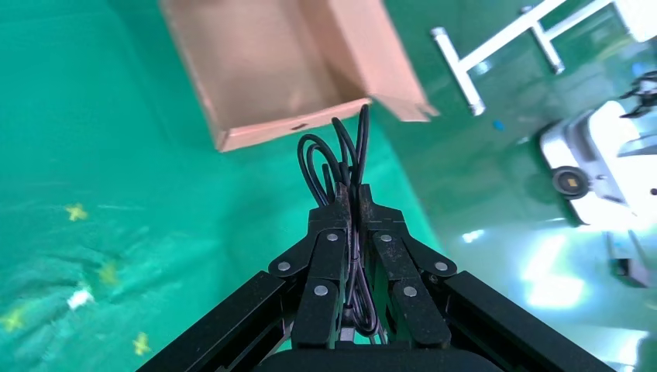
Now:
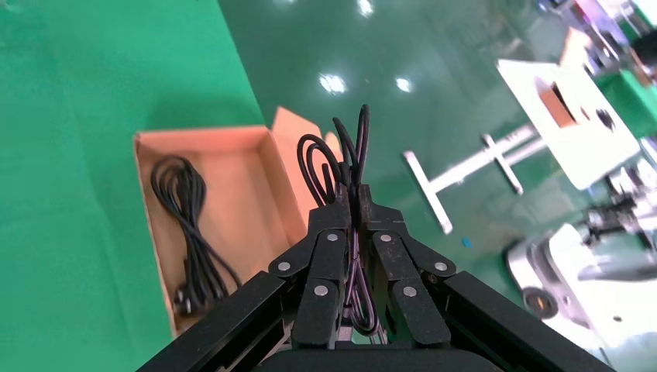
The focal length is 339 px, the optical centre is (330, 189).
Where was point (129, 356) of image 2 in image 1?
[181, 161]
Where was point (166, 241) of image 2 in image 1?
[198, 53]
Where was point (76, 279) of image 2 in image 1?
[111, 83]
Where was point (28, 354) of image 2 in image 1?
[82, 149]
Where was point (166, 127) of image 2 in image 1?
out of view
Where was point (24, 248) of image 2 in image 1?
[49, 47]
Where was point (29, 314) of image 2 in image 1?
[72, 112]
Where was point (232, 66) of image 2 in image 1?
out of view
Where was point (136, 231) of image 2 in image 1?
[164, 41]
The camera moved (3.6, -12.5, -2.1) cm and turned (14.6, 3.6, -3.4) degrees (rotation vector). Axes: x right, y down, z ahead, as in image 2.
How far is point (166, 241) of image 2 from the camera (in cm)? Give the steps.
Same point in image 1: (198, 53)
Lens distortion: small
Without the rotation = (198, 53) rotated by (-14.6, -3.6, 3.4) degrees = (188, 136)
Parallax in y = 136 - 241 = -105 px
Pixels from centre = 136 - 189 = -53 px
Depth = (focal length * move down - pixels from centre * move ahead) / parallax = (339 * (-12.5) - (-53) * (-2.1)) / (-105) = (-4237.5 - 111.3) / (-105) = -4348.8 / (-105) = 41.4 cm
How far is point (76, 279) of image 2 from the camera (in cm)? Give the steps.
Same point in image 1: (111, 83)
Lens distortion: small
Without the rotation = (111, 83) rotated by (-14.6, -3.6, 3.4) degrees = (96, 157)
Parallax in y = 157 - 279 = -122 px
Pixels from centre = 157 - 189 = -32 px
Depth = (focal length * move down - pixels from centre * move ahead) / parallax = (339 * (-12.5) - (-32) * (-2.1)) / (-122) = (-4237.5 - 67.2) / (-122) = -4304.7 / (-122) = 35.3 cm
